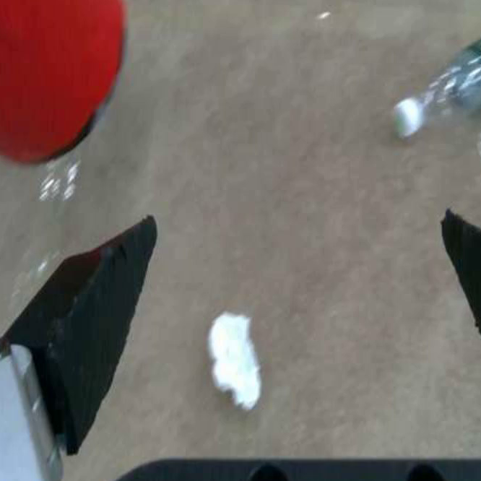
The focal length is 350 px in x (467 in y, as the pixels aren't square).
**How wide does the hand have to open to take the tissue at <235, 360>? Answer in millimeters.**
44 millimeters.

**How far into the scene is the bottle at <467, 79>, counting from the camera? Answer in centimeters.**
39.9 centimeters.

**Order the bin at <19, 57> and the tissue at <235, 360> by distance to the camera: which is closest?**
The bin.

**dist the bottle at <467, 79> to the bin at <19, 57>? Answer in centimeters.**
42.4 centimeters.

